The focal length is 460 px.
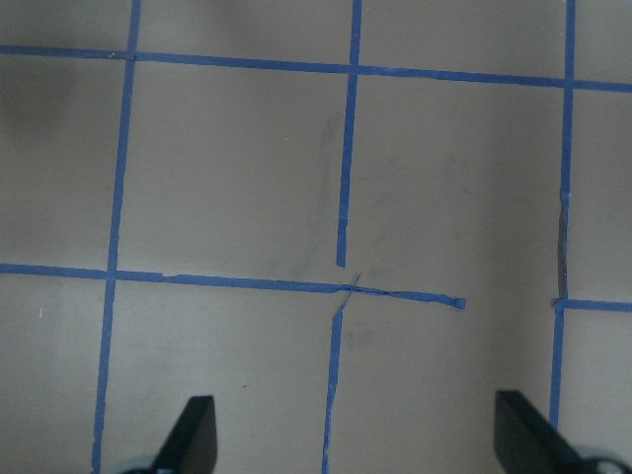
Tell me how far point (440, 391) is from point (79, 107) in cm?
49.4

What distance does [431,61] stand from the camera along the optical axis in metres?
0.499

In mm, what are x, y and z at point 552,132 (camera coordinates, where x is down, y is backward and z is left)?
(-115, -498, -256)

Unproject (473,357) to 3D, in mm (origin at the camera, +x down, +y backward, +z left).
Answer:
(128, -490, -167)

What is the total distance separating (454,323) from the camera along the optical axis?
491 mm

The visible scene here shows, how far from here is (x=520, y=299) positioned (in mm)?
492

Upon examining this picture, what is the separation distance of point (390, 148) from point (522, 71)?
0.168 metres

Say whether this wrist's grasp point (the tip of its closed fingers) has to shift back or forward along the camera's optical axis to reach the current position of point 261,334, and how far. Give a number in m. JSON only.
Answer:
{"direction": "forward", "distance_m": 0.329}

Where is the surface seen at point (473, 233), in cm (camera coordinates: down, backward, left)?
(-0.5, -49.4, -16.8)

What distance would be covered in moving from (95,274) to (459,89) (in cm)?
44.0

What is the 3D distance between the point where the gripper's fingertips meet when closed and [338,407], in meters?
0.349

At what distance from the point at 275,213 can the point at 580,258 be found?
0.333m

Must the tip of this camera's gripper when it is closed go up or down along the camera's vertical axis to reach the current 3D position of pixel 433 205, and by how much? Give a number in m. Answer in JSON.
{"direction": "up", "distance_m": 0.093}

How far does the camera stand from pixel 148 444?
48.5cm

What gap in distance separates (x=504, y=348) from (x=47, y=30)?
602 mm

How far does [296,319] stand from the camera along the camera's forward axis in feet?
1.608

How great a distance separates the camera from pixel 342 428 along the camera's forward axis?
1.598 feet

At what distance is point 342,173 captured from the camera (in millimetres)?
495

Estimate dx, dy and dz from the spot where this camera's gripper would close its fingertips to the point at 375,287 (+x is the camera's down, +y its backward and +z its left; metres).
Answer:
(-0.005, -0.331, -0.050)

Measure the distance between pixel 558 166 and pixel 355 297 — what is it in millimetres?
263

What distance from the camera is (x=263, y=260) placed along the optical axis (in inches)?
19.36

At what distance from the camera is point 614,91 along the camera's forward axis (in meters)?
0.499
